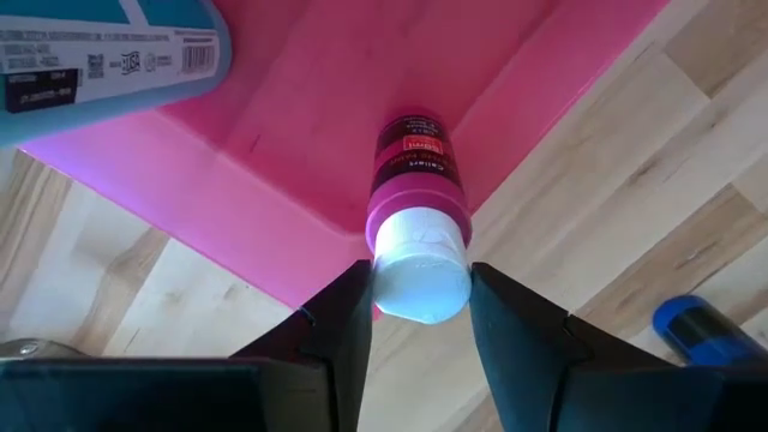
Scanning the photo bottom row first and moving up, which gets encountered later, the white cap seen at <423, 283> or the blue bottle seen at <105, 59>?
the blue bottle
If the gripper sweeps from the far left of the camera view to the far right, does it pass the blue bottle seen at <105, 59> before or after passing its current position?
before
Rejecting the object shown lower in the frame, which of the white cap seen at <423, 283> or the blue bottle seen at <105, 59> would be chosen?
the blue bottle
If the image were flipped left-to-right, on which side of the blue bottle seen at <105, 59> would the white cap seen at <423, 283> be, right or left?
left
